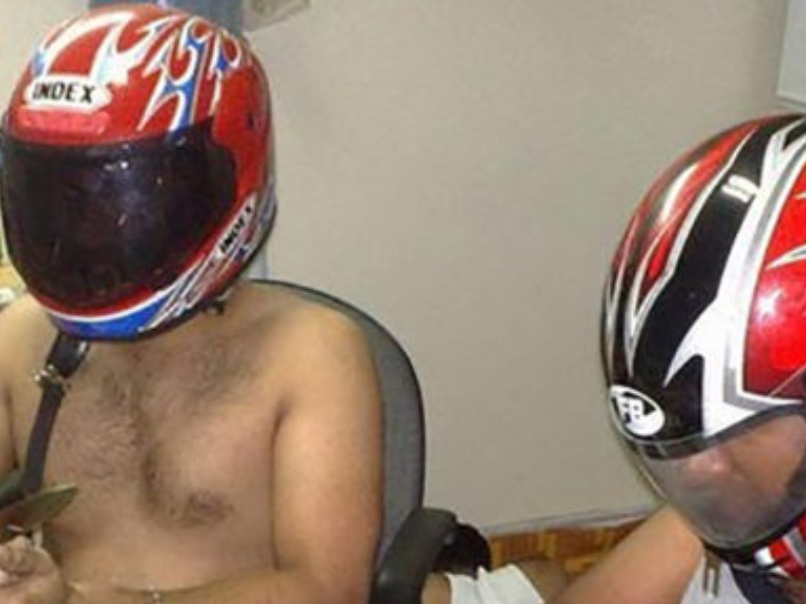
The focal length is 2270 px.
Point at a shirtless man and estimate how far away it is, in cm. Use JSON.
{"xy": [148, 407], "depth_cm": 213.5}
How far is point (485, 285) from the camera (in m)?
3.40
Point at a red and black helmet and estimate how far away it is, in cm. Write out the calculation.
Location: (800, 344)
Endpoints: (796, 116), (800, 575)
Size in the image = √((800 − 796)² + (575 − 116)²) = 459 px
True size ≈ 30.4 cm
Distance from the camera = focal length × true size ÷ size in the image = 2270 × 30.4 ÷ 459 = 150.3 cm
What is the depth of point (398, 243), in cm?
330.0
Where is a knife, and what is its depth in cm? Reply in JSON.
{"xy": [7, 522], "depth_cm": 181.6}
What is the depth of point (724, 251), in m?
1.48
